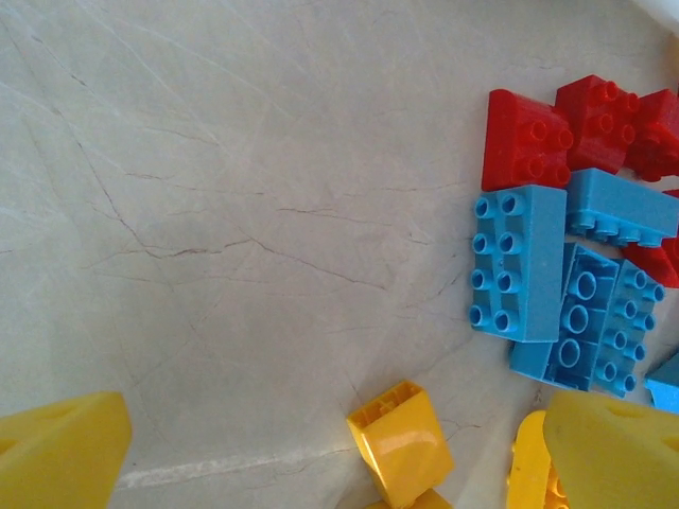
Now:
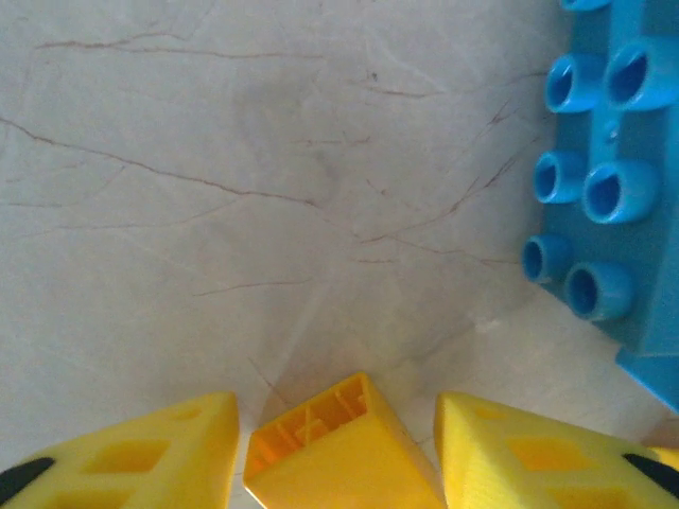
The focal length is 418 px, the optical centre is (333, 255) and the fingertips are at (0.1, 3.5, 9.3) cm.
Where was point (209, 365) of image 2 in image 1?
[324, 375]
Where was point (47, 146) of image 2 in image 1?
[270, 254]
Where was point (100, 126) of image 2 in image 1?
[297, 246]
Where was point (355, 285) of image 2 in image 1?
[398, 330]
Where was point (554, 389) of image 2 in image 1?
[485, 388]
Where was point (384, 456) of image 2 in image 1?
[426, 414]
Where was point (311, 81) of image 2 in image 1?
[386, 234]
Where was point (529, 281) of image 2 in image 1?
[471, 327]
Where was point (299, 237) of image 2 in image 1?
[376, 304]
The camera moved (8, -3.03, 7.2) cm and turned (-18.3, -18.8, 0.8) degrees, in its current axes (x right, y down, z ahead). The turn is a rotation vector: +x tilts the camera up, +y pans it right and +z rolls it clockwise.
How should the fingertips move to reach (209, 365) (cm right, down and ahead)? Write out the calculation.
Same point in image 1: (324, 375)
Lens distortion: small
Without the rotation = (324, 375) rotated by (18.3, 18.8, -0.8) degrees = (465, 239)
Disparity in x = 465 - 209 = 256 px
Pixels from centre = 465 - 333 = 132 px
Depth = (focal length · move right - pixels from centre · move ahead) / disparity = (418 · 8 - 132 · 7.2) / 256 = (3344 - 950.4) / 256 = 2393.6 / 256 = 9.3 cm
Right of the camera = (x - centre x) · depth / focal length = (209 - 333) · 9.3 / 418 = -2.8 cm
Down from the camera = (y - centre y) · depth / focal length = (365 - 255) · 9.3 / 418 = 2.4 cm
From the fingertips = (right, down, depth) - fingertips = (-2.8, 2.4, 9.3) - (0.1, 3.5, 9.3) = (-2.9, -1.1, 0.0) cm
Between the fingers? maybe
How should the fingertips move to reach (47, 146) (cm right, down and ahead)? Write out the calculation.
Same point in image 1: (270, 254)
Lens distortion: small
Without the rotation = (270, 254) rotated by (18.3, 18.8, -0.8) degrees = (409, 114)
Disparity in x = 409 - 47 = 362 px
Pixels from centre = 409 - 333 = 76 px
Depth = (focal length · move right - pixels from centre · move ahead) / disparity = (418 · 8 - 76 · 7.2) / 362 = (3344 - 547.2) / 362 = 2796.8 / 362 = 7.7 cm
Right of the camera = (x - centre x) · depth / focal length = (47 - 333) · 7.7 / 418 = -5.3 cm
Down from the camera = (y - centre y) · depth / focal length = (146 - 255) · 7.7 / 418 = -2.0 cm
From the fingertips = (right, down, depth) - fingertips = (-5.3, -2.0, 7.7) - (0.1, 3.5, 9.3) = (-5.4, -5.5, -1.6) cm
Between the fingers? no
